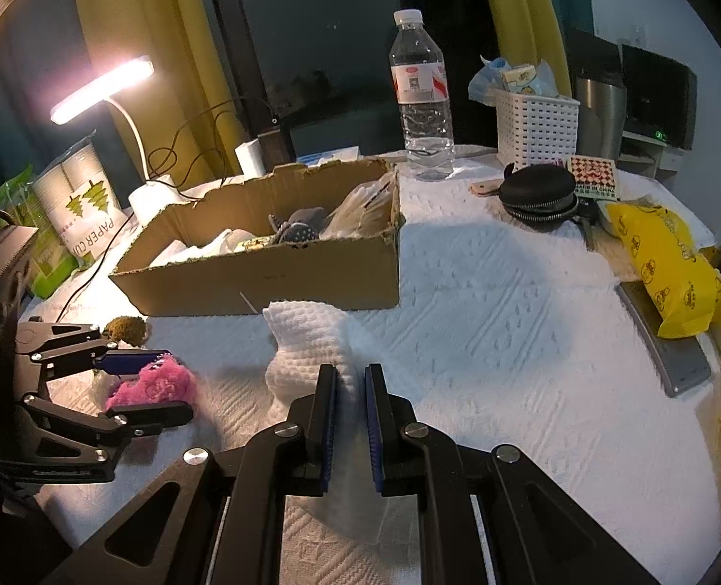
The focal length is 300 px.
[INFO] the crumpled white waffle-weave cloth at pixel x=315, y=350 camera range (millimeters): 129
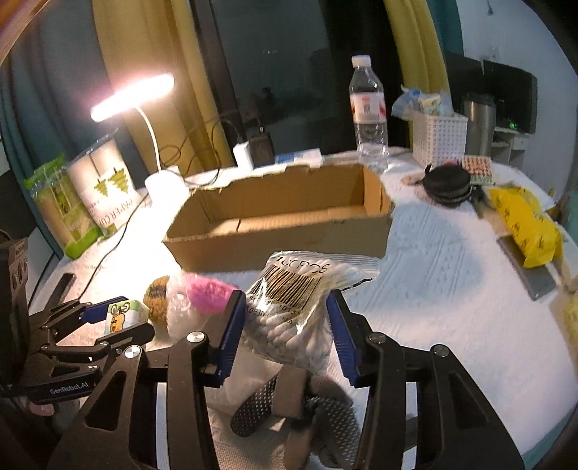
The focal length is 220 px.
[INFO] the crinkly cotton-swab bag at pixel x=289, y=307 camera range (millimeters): 112
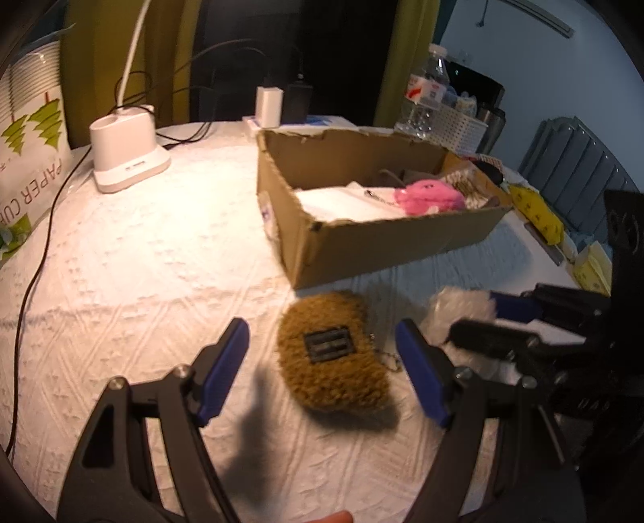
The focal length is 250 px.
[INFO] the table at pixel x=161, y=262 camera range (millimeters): 159
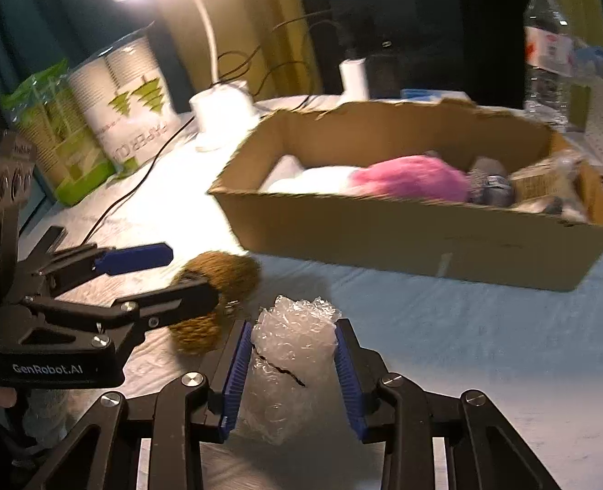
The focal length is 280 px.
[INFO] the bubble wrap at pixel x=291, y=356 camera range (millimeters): 110
